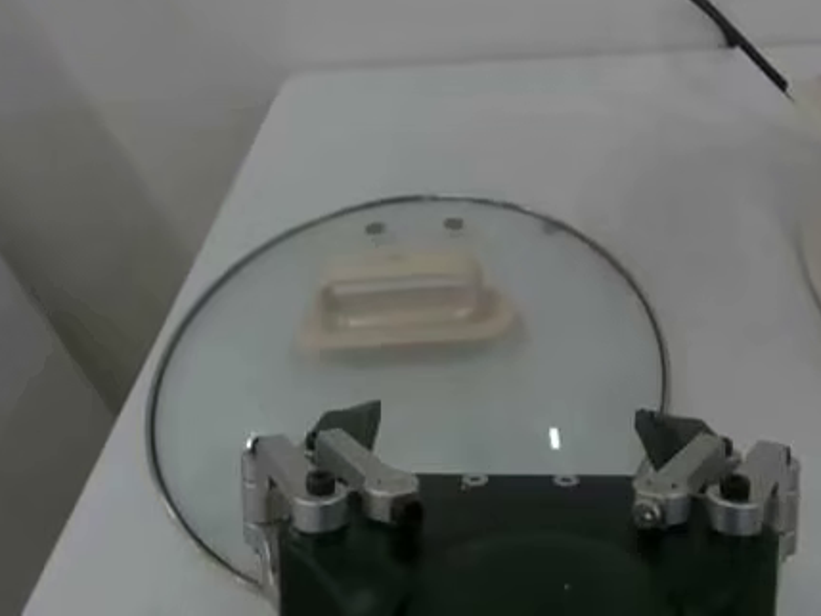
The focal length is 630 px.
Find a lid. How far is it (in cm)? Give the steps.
Pixel: (441, 307)
Edges: (147, 438), (643, 297)
Size in pixels = √((643 − 147)² + (438 − 297)²) = 516 px
True size ≈ 28.0 cm
Depth = focal length × true size ÷ size in pixels = 630 × 28.0 ÷ 516 = 34.2 cm
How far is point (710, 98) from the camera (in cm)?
54.7
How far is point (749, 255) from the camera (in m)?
0.401
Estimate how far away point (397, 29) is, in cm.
59.9
